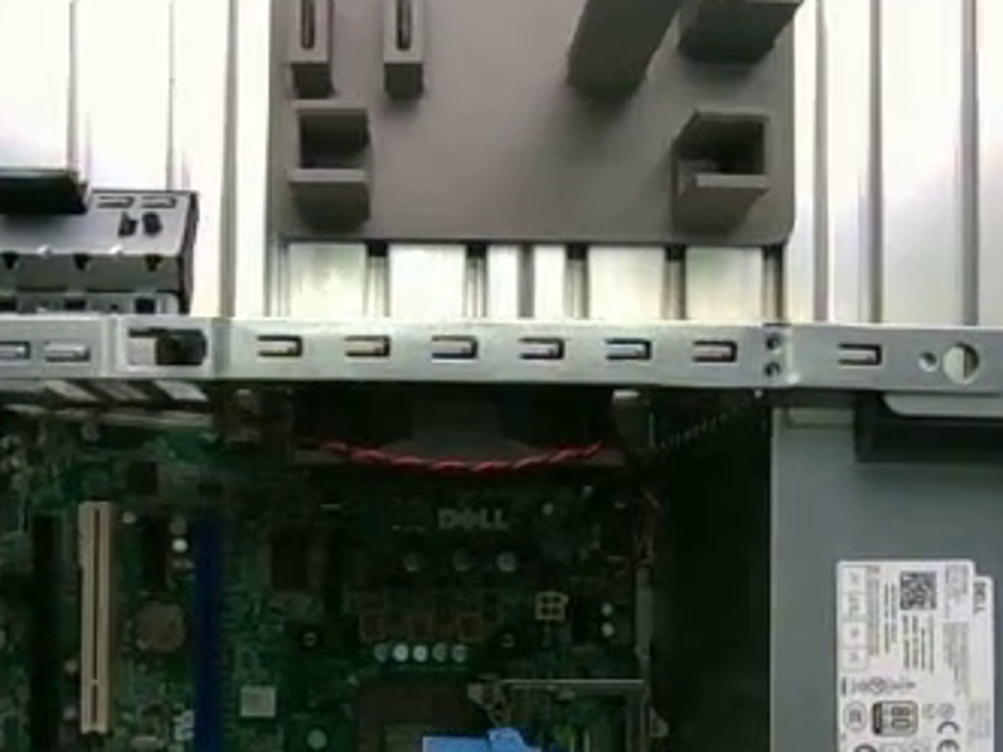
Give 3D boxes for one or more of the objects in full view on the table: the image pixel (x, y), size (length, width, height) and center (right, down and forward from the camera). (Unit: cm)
1. black plastic bracket: [330, 182]; [3.7, 2.7, 4.3]; [-6.4, -7.7, 46.5] cm
2. black plastic bracket: [720, 170]; [3.4, 3.1, 4.3]; [8.1, -7.5, 47.7] cm

